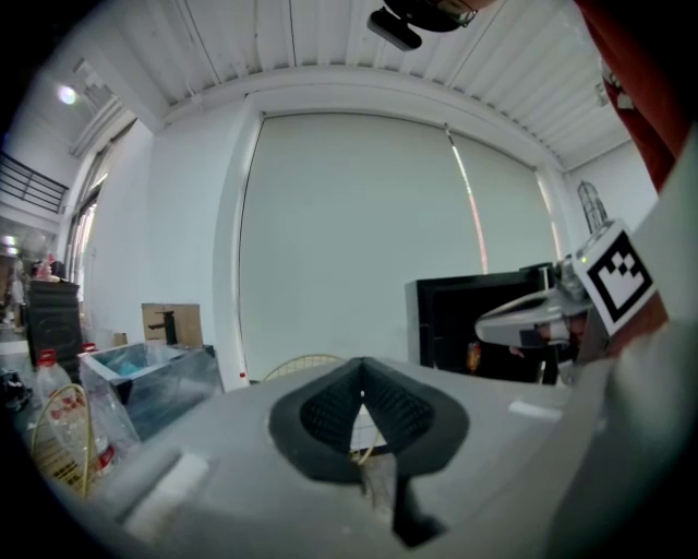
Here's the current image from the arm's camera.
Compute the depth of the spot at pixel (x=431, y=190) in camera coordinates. The camera is 101.8 centimetres from the spot at pixel (x=431, y=190).
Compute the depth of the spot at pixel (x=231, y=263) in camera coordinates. The camera is 81.0 centimetres from the spot at pixel (x=231, y=263).
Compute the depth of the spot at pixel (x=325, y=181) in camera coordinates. The camera is 94.6 centimetres from the spot at pixel (x=325, y=181).
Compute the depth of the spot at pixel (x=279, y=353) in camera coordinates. The camera is 85.9 centimetres from the spot at pixel (x=279, y=353).
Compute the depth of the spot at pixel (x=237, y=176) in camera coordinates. The camera is 79.8 centimetres from the spot at pixel (x=237, y=176).
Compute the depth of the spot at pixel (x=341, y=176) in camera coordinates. The camera is 95.8 centimetres from the spot at pixel (x=341, y=176).
